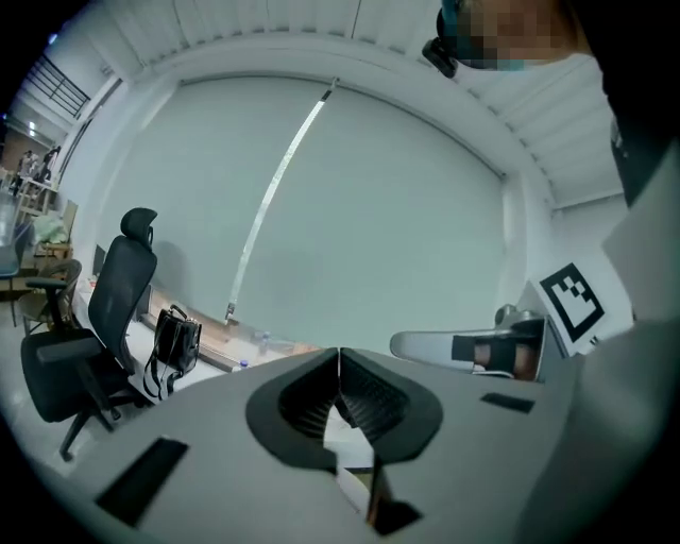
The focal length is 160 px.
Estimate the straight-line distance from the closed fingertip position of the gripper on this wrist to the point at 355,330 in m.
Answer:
0.727

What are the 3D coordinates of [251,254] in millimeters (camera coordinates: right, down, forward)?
(-434, -85, 728)

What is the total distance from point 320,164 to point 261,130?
468mm

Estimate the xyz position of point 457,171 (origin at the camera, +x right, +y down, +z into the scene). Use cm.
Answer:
(88.3, -75.3, 92.5)

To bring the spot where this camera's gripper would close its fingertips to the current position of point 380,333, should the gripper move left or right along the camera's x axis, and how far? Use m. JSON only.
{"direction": "right", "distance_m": 0.212}

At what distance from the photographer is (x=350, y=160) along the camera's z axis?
0.804 meters

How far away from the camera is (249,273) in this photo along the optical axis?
0.725m

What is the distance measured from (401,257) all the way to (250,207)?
837 mm

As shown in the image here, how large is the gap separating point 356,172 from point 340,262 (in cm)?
51.8

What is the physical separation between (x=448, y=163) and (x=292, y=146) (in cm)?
109.1

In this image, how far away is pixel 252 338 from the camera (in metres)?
1.005

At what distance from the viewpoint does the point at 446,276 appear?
879mm

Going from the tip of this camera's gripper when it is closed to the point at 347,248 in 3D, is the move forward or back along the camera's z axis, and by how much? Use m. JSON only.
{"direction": "forward", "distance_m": 0.683}

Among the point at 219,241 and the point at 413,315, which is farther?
the point at 413,315

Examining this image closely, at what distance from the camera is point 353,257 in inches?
31.31

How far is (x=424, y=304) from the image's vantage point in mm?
851

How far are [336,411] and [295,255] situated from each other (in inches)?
32.84

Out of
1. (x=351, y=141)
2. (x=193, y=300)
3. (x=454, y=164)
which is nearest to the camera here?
(x=193, y=300)

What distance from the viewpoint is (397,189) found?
2.753 feet

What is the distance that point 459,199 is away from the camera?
0.915 m

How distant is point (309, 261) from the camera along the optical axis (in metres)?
0.766

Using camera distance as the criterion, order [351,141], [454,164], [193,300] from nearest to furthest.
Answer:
[193,300] → [351,141] → [454,164]

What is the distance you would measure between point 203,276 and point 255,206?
18.01 inches

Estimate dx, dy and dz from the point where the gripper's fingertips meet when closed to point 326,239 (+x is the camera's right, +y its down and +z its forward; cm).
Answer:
(-7.1, -21.3, 66.9)

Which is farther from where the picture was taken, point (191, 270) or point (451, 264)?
point (451, 264)

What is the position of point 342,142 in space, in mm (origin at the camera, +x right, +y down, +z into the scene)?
(19, -767, 801)
